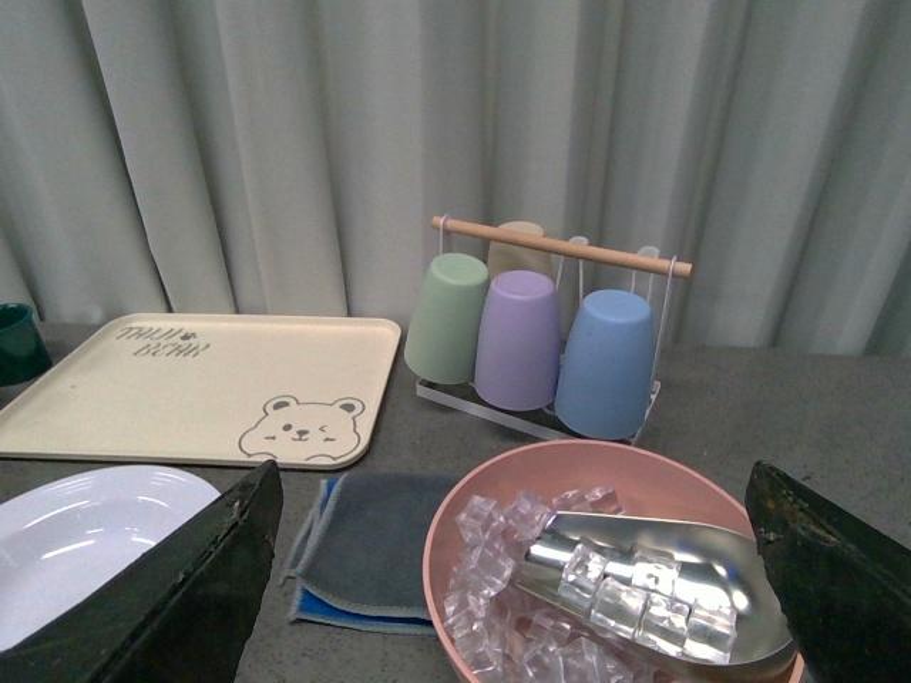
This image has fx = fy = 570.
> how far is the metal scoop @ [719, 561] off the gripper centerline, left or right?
Right: 13.6 centimetres
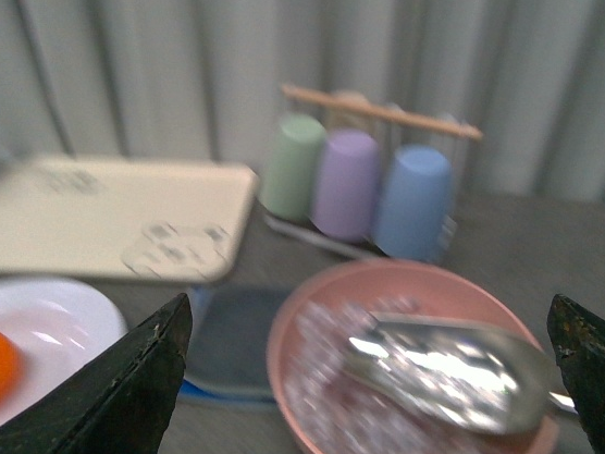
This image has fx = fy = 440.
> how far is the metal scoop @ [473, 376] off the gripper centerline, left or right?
Right: 9.7 centimetres
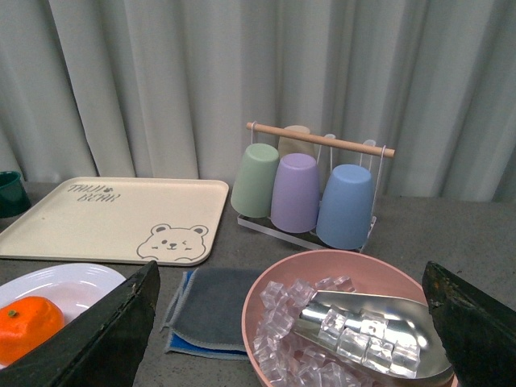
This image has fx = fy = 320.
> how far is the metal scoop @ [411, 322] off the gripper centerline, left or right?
Right: 13.9 centimetres
